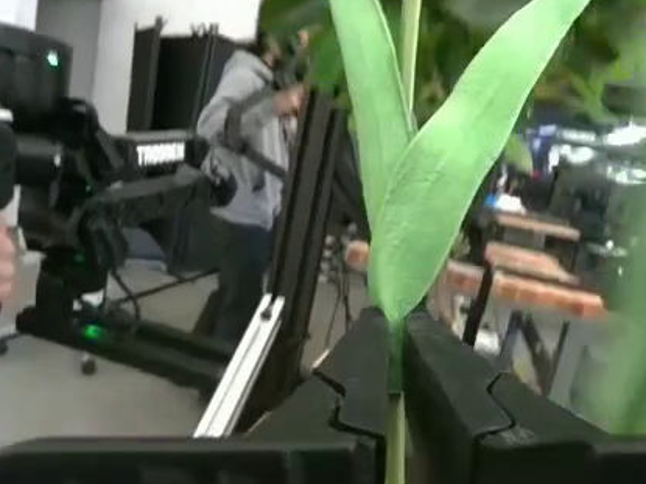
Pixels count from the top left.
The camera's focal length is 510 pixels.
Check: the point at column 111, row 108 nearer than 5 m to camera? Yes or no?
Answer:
yes
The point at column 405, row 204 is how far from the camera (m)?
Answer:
0.109 m
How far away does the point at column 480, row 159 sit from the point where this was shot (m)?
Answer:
0.110 m
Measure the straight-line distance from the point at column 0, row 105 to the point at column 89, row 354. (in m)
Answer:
0.240 m
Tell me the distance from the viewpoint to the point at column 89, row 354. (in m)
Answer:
0.513 m
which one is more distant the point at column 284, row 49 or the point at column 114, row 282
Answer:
the point at column 114, row 282
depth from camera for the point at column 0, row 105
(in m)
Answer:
0.422 m
